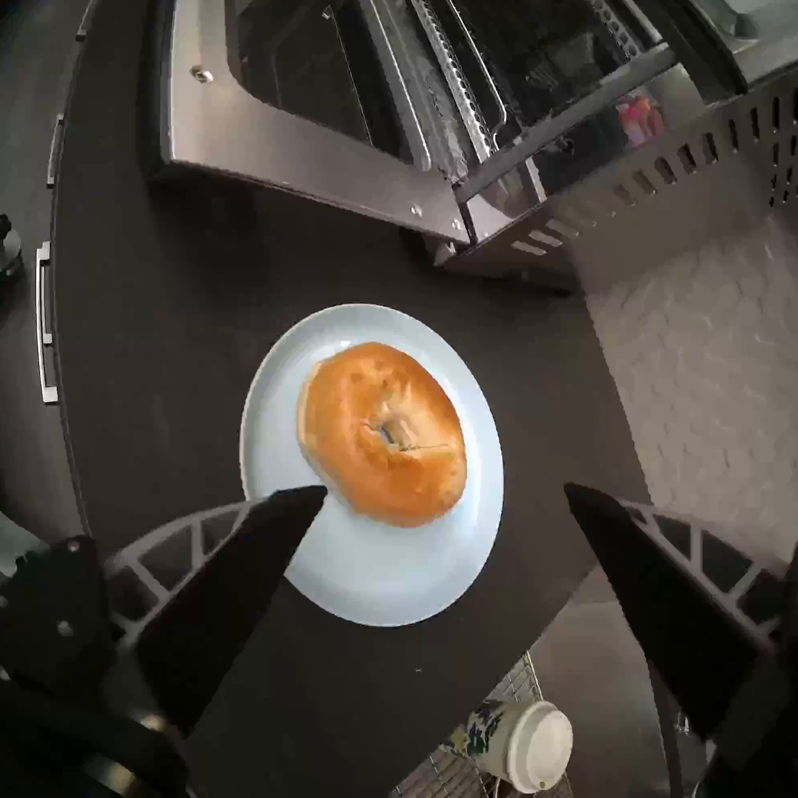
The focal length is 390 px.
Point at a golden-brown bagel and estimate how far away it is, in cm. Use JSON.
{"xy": [376, 426], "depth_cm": 19.6}
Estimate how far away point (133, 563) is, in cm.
6.4
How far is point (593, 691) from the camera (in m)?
0.483
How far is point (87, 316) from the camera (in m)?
0.147
